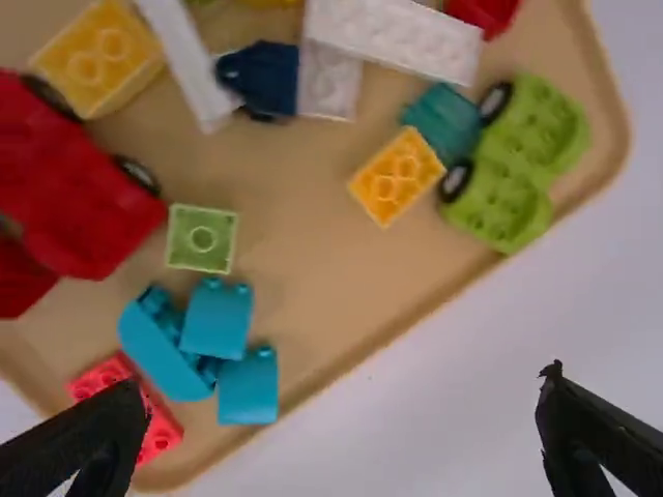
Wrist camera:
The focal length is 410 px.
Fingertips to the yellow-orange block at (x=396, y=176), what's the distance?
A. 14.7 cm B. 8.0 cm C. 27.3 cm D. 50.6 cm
A
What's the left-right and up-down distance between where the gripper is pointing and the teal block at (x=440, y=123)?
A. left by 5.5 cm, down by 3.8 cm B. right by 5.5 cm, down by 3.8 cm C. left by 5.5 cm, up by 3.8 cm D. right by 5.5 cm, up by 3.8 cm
D
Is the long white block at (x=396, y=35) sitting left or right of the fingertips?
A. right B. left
A
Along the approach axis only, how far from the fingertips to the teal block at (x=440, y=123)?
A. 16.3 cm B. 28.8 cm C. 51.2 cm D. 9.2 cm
A
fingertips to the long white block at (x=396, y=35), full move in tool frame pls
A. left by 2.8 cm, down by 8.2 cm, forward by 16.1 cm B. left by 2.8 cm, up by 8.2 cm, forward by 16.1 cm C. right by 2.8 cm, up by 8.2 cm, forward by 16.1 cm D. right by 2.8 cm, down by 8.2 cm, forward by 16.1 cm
C
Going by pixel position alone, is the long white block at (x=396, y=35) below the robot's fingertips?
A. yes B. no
B
